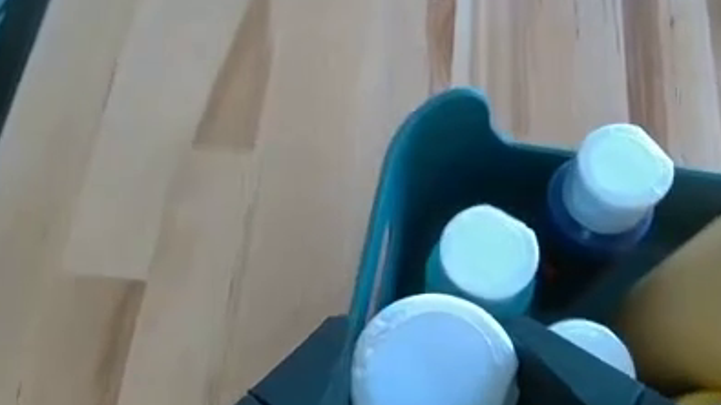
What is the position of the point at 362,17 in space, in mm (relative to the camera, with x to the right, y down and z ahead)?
(1, -99, 323)

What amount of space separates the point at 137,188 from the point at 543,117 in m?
0.200

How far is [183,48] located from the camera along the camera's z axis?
1.060 feet

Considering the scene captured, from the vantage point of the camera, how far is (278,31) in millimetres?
323

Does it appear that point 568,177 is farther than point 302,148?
No

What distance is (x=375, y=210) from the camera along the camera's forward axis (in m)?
0.186

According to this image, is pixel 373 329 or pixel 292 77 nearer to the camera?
pixel 373 329

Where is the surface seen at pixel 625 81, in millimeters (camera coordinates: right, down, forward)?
(133, -61, 295)

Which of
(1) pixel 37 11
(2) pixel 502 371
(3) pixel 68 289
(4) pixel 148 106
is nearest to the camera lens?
(2) pixel 502 371

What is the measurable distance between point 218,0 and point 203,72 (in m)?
0.047

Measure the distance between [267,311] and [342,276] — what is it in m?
0.036

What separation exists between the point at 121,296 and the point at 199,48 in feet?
0.451

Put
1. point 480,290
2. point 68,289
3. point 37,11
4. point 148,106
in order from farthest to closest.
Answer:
point 37,11, point 148,106, point 68,289, point 480,290

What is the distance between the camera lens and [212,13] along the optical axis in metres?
0.331

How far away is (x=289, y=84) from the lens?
1.012 feet

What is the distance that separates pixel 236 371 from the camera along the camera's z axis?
251 millimetres

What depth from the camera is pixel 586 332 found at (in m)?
0.148

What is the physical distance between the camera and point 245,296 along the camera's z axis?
0.264 meters

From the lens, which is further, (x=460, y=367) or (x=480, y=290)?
(x=480, y=290)

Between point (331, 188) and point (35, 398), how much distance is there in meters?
0.158

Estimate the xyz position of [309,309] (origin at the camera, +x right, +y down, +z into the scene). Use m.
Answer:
(-0.022, 0.047, 0.260)

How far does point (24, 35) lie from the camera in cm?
33.4

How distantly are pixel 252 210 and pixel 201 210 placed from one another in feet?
0.081
